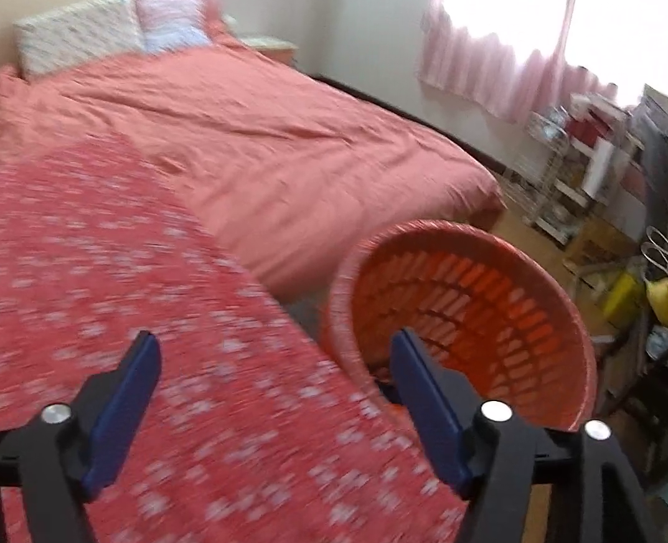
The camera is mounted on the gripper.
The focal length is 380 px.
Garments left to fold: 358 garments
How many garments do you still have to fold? I still have 358 garments left to fold.
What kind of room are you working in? I'm in a bedroom.
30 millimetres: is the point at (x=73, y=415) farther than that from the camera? Yes.
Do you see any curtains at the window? Yes, pink ones.
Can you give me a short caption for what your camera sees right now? Gripper over patterned red cloth near an orange basket
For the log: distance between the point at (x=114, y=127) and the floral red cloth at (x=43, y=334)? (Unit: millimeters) 1018
